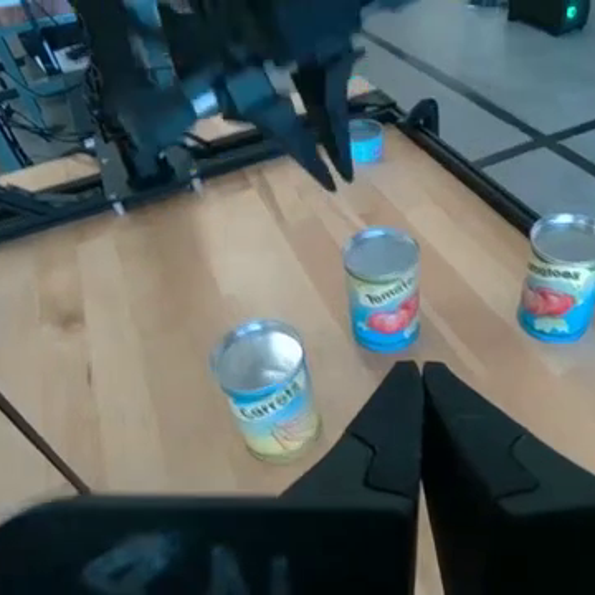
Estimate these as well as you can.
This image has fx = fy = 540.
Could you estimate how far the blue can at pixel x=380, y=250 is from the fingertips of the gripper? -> Approx. 359 mm.
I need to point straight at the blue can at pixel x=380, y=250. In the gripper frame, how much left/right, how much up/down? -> Left by 2 mm and down by 69 mm.
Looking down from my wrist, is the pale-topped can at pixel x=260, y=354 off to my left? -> Yes.
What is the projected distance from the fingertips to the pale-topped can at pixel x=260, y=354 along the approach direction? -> Approx. 255 mm.
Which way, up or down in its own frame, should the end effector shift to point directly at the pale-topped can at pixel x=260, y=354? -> Down.
